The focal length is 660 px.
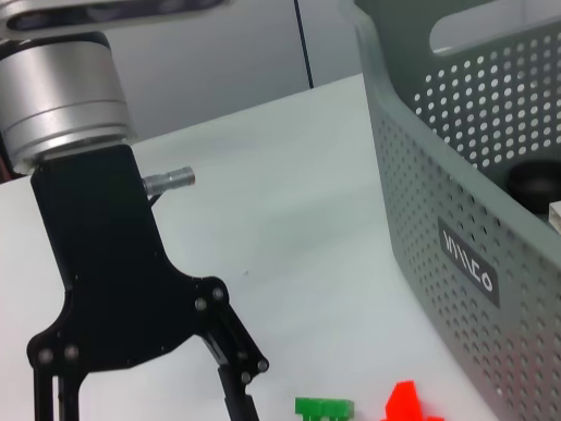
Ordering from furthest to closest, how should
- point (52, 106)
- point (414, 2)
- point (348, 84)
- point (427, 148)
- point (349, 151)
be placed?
1. point (348, 84)
2. point (349, 151)
3. point (414, 2)
4. point (427, 148)
5. point (52, 106)

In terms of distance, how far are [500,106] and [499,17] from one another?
0.413 meters

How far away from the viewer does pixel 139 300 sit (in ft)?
0.917

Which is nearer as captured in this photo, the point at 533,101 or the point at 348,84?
the point at 533,101

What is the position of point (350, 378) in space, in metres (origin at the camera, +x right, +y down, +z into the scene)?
(0.043, 0.103, 0.407)

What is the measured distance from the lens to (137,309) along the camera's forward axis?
0.279 meters

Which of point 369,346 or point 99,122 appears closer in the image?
point 99,122

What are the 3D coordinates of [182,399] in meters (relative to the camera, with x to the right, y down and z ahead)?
(-0.062, 0.121, 0.424)

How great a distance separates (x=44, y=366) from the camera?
0.261 metres

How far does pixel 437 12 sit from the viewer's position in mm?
433

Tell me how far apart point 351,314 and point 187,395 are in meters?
0.120

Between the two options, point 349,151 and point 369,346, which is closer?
point 369,346

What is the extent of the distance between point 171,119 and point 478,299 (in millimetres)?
626

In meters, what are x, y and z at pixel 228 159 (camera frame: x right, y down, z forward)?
(-0.053, -0.052, 0.674)

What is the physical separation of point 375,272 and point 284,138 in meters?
0.243

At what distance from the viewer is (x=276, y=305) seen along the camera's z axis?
47.7cm

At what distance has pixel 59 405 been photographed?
0.879 feet

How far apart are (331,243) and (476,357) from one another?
192 mm

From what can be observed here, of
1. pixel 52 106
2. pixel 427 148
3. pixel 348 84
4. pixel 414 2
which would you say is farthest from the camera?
pixel 348 84

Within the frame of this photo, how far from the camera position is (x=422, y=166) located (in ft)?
1.103

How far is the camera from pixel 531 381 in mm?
292

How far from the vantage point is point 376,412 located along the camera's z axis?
1.255 feet

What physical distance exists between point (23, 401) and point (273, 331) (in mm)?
175
